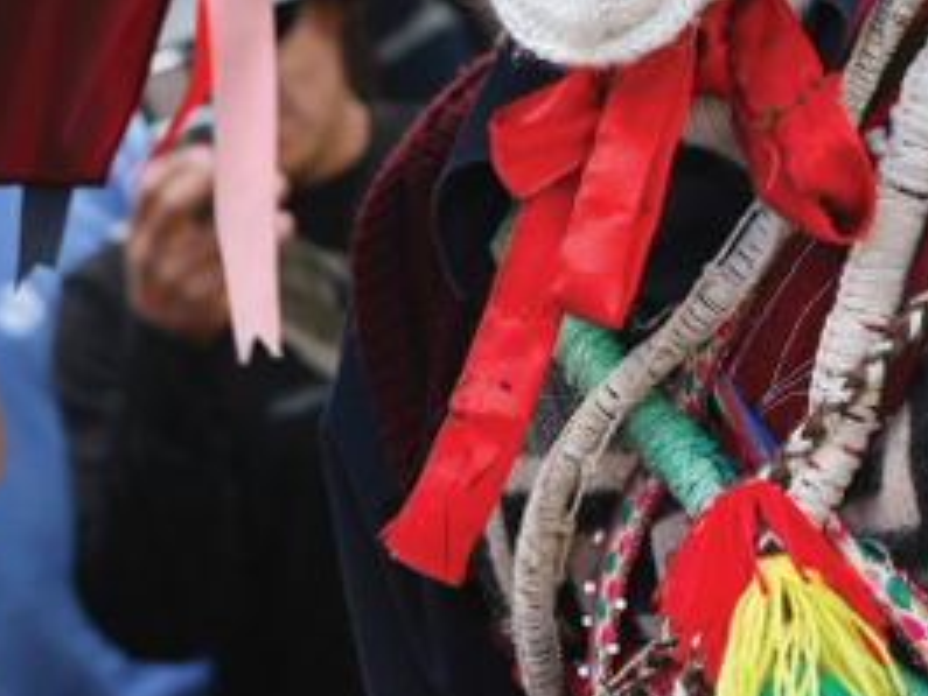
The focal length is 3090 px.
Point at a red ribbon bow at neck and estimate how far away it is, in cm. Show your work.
Location: (614, 215)
Edge pixels: (383, 536), (789, 12)
Apparent size = √((789 - 383)² + (536 - 12)²) = 663 px
Physical size ≈ 18.3 cm
Distance from the camera = focal length × physical size / apparent size = 3090 × 18.3 / 663 = 85.3 cm
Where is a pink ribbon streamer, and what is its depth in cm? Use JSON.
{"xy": [250, 8], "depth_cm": 100.3}
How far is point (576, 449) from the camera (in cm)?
85.0
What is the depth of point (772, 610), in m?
0.754
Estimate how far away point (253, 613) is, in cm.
136.6
